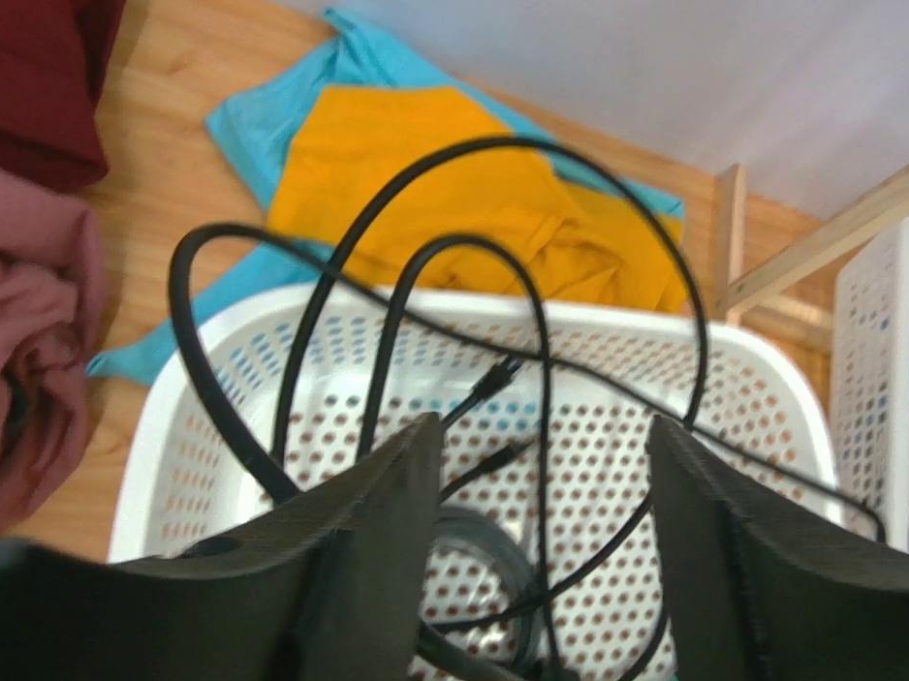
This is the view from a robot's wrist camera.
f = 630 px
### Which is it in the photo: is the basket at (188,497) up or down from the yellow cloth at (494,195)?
Down.

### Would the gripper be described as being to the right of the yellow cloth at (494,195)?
Yes.

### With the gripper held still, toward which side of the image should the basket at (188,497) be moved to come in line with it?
Right.

